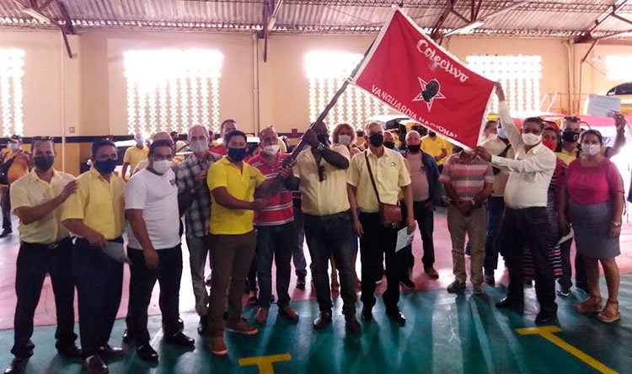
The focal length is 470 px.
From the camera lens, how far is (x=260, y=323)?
4.13 metres

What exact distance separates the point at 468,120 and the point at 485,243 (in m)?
1.77

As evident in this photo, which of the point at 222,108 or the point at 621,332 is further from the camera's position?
the point at 222,108

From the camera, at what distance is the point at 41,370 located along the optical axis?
10.9ft

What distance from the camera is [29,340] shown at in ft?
11.3

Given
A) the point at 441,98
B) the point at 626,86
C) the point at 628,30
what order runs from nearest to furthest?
the point at 441,98, the point at 626,86, the point at 628,30

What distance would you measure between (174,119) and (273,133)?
1136 cm

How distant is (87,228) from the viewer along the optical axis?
3096 millimetres

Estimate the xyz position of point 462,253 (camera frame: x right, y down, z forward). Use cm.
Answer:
(151, 68, 487)

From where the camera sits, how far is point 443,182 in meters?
4.88

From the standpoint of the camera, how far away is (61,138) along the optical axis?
13.6m

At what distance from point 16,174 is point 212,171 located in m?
5.89

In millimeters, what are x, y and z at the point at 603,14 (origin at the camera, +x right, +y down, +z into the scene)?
(9337, -5591, 15297)

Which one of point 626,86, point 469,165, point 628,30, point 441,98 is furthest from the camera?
point 628,30

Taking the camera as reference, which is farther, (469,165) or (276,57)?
(276,57)

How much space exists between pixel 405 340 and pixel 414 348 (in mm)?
138

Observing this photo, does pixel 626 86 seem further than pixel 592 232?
Yes

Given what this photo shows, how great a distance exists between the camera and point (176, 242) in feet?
11.5

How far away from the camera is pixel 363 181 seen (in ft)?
13.3

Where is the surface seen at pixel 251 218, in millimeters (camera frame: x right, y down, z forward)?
(-498, 244, 3641)

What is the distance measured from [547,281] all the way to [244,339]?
2.63 metres

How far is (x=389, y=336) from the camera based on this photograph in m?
3.82

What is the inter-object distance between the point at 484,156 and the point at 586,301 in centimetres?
178
